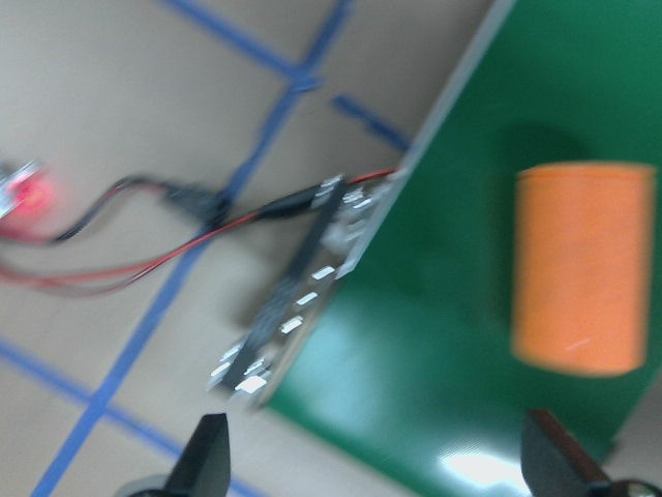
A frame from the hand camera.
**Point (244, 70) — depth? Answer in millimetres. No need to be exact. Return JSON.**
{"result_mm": 279}

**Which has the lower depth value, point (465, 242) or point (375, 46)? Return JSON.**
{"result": "point (465, 242)"}

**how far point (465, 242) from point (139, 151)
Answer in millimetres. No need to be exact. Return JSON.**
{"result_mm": 194}

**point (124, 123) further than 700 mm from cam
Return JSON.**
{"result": false}

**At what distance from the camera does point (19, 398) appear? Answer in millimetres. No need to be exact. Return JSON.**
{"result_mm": 296}

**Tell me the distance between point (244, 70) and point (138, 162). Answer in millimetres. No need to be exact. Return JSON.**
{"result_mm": 82}

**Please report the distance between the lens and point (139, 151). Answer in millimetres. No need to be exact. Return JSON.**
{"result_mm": 283}

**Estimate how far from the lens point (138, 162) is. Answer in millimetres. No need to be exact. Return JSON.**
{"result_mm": 283}

